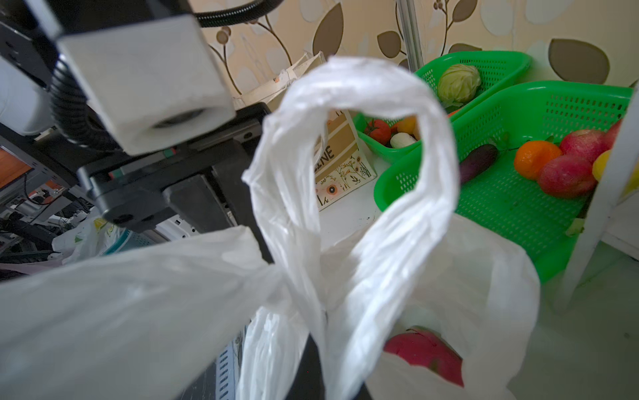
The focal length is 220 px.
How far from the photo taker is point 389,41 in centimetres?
72.6

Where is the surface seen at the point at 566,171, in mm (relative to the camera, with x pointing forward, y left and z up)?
(318, -340, 30)

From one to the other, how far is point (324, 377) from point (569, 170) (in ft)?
1.422

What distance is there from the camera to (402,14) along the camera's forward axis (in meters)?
0.695

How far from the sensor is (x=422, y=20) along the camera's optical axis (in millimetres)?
678

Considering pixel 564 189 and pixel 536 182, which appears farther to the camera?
pixel 536 182

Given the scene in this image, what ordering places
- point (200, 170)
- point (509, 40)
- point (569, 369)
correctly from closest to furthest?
point (200, 170), point (569, 369), point (509, 40)

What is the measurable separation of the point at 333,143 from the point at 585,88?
1.426ft

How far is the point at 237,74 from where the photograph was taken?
610mm

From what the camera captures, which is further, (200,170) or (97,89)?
(200,170)

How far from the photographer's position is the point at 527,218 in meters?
0.354

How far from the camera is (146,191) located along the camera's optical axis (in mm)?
108

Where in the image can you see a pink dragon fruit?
(425, 349)

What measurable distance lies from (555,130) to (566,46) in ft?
0.520

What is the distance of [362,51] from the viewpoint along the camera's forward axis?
708 mm

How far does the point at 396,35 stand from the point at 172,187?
83.4 cm

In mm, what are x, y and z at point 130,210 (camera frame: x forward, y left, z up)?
(111, 98, -8)

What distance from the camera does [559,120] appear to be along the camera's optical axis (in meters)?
0.398
